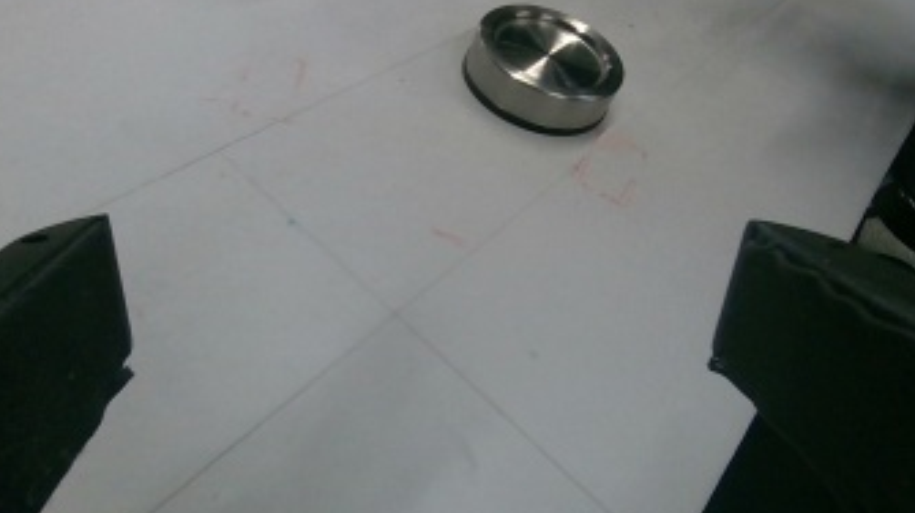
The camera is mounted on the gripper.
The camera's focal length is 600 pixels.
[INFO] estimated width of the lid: 68 millimeters.
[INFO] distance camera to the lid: 264 millimeters.
